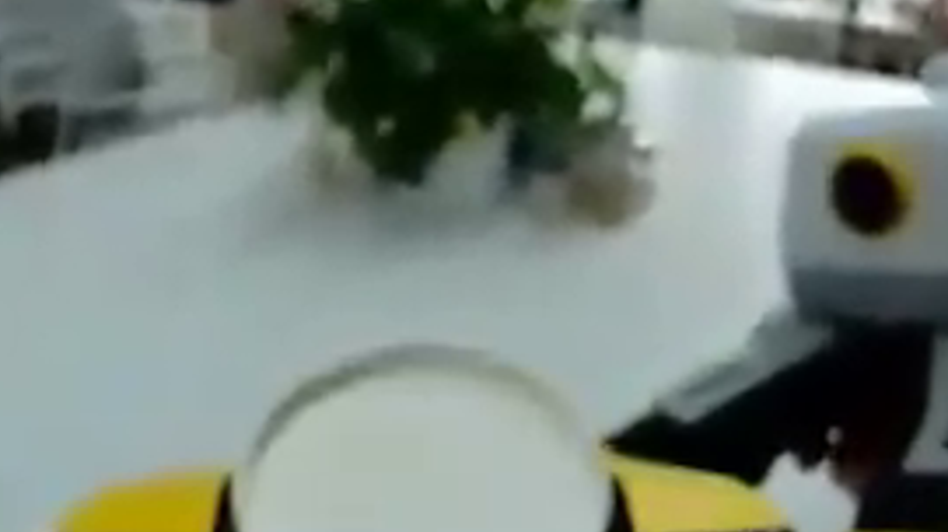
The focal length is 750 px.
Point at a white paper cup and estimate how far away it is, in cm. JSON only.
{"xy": [421, 502], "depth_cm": 9.7}
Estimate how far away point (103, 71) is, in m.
2.30
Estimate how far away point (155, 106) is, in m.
2.39
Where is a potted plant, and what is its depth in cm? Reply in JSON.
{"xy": [446, 68], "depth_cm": 76.7}
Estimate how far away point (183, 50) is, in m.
2.58
